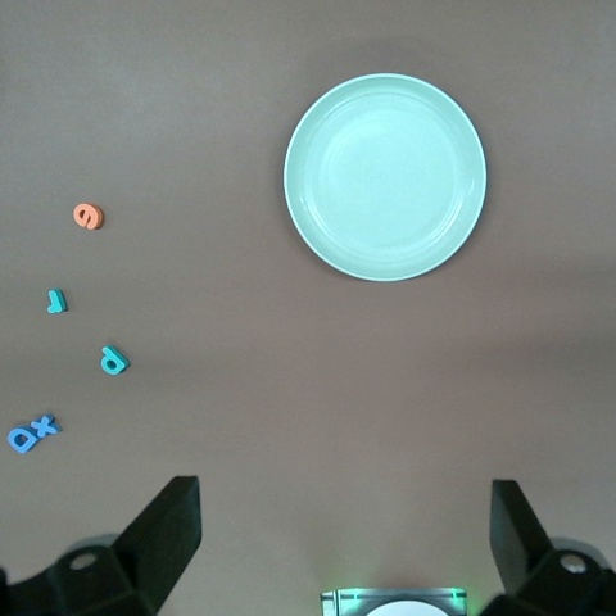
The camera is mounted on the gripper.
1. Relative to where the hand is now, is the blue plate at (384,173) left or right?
right
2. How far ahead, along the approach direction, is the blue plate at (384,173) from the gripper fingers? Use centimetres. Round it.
36 centimetres
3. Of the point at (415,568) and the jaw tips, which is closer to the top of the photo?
the jaw tips
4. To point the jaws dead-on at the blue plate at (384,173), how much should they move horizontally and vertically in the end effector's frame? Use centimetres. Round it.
2 centimetres to the right and 16 centimetres up
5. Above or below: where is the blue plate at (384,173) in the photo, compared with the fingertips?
above
